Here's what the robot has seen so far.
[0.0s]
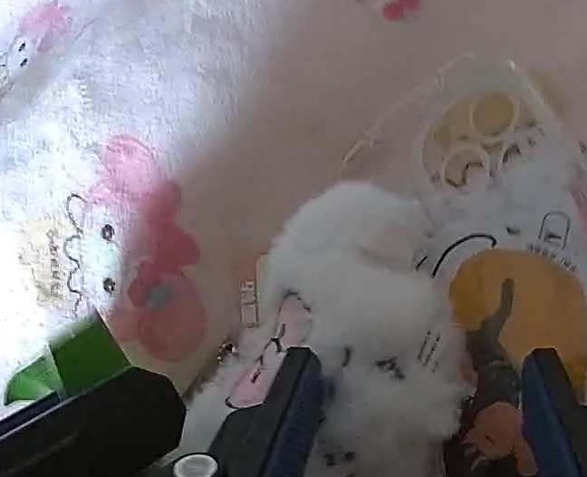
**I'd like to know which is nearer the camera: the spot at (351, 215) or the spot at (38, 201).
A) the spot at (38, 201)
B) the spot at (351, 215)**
B

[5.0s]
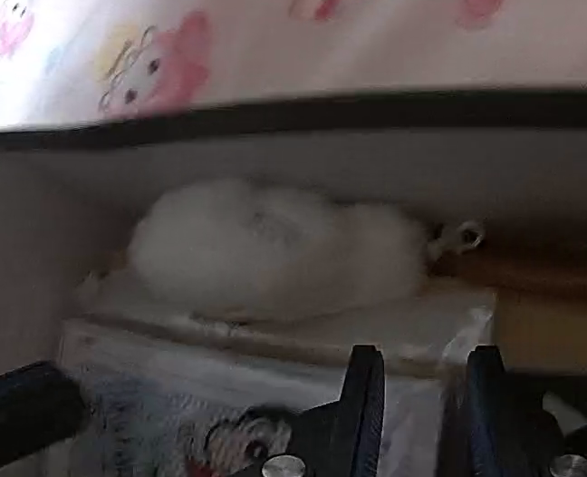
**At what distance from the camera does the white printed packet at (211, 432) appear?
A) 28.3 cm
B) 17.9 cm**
B

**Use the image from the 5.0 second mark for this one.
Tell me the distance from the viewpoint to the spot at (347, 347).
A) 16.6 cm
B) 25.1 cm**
A

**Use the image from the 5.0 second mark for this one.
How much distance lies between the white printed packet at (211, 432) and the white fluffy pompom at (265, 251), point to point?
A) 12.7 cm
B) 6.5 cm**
B

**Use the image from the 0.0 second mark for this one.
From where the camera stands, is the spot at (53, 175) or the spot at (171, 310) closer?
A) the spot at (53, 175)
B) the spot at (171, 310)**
B

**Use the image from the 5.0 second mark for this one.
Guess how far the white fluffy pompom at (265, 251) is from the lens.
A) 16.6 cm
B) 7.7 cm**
A

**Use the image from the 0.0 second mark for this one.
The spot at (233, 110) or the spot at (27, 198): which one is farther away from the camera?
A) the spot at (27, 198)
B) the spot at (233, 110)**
A

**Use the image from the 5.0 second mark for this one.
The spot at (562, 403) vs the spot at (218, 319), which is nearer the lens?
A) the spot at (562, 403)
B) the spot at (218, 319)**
A

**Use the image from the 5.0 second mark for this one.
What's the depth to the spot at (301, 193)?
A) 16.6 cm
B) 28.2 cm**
A

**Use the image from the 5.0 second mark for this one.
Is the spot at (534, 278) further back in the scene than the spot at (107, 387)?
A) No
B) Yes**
A

